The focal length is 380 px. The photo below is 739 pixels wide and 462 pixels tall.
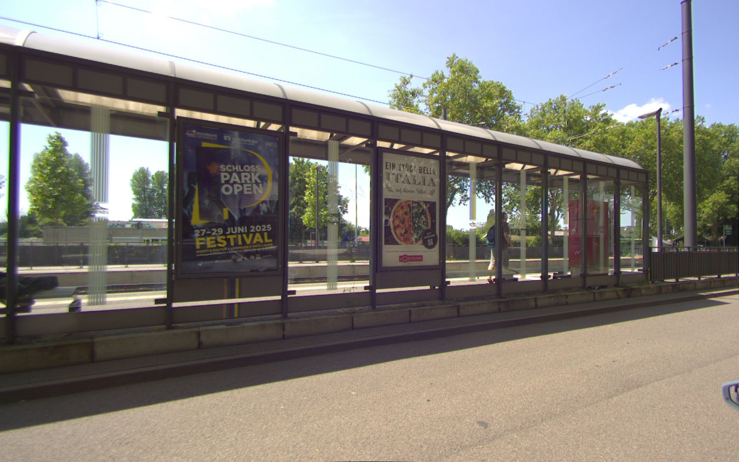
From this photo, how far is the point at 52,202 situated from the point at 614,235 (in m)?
32.3

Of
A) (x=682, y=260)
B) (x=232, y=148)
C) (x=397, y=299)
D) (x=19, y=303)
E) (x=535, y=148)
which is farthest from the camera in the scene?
(x=682, y=260)

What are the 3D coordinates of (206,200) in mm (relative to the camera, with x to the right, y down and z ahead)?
(-2006, -389, 4591)

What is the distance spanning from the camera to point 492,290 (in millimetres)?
7132

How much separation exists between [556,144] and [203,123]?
7.53 m

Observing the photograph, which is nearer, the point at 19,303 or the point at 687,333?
the point at 19,303

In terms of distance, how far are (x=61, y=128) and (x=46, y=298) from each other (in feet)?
8.69

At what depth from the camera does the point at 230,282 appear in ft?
15.6

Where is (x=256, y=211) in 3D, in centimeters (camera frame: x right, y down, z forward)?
(-150, -28, 491)

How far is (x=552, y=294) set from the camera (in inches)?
302

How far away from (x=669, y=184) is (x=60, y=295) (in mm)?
66476

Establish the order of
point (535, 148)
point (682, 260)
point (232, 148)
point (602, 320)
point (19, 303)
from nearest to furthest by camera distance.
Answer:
point (19, 303) < point (232, 148) < point (602, 320) < point (535, 148) < point (682, 260)

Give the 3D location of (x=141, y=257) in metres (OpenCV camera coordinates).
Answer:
(-9.20, 0.92, 15.10)

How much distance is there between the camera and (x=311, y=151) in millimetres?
7222

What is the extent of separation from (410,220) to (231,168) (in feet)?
9.33

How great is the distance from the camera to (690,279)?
35.9 feet

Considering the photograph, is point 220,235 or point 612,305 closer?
point 220,235

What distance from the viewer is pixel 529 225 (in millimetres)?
69869

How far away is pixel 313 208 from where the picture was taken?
36.1m

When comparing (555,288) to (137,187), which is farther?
(555,288)

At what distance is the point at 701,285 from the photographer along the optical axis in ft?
37.0

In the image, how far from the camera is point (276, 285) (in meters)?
5.06

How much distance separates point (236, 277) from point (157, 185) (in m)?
1.37
